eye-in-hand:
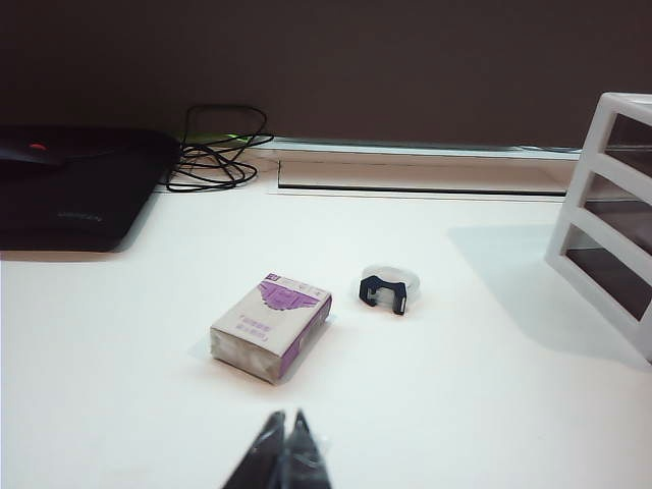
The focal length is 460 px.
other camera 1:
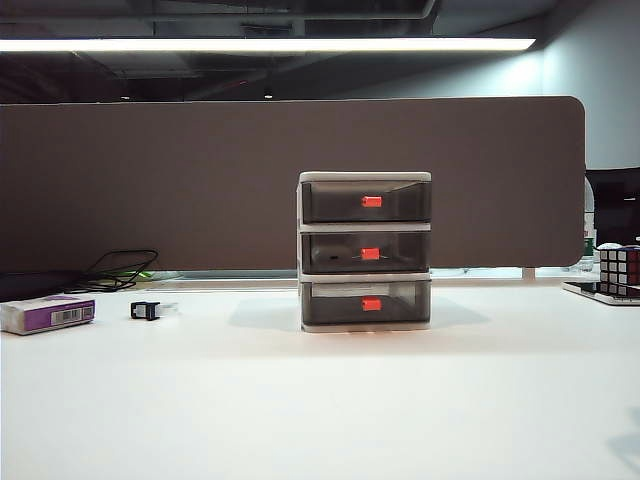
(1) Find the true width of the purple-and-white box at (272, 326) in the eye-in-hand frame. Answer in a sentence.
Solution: The purple-and-white box at (272, 326) in the eye-in-hand frame is roughly 2.3 in across.
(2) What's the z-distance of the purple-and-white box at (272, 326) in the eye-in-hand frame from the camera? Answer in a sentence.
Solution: The depth at the purple-and-white box at (272, 326) in the eye-in-hand frame is 11.7 in.
